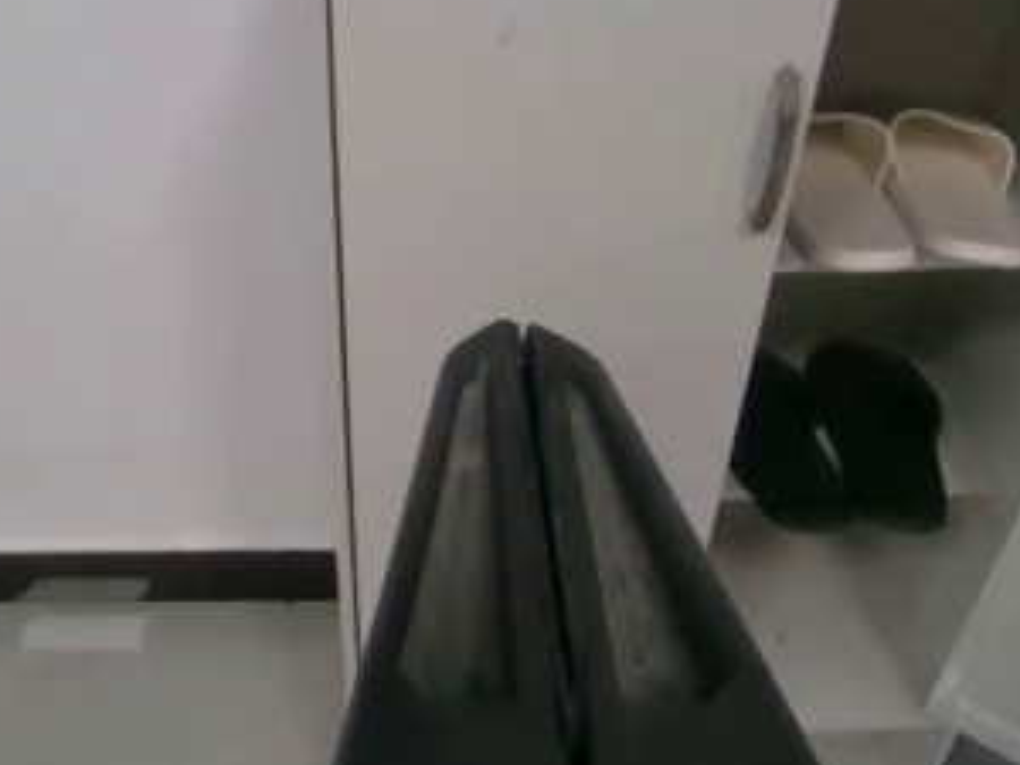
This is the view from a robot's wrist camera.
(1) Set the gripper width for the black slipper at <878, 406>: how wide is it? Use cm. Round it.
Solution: 9 cm
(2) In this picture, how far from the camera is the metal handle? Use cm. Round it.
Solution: 52 cm
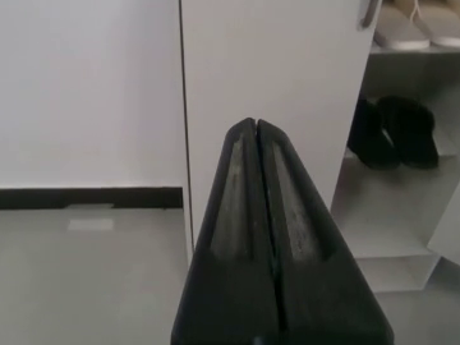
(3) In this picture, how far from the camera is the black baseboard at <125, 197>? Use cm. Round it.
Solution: 103 cm
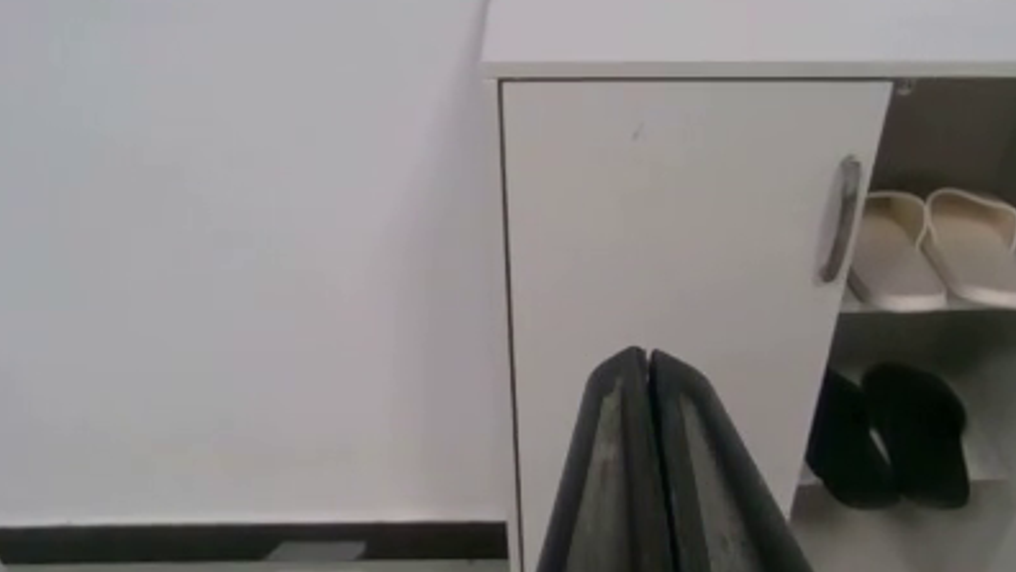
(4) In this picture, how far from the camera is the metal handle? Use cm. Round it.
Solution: 51 cm
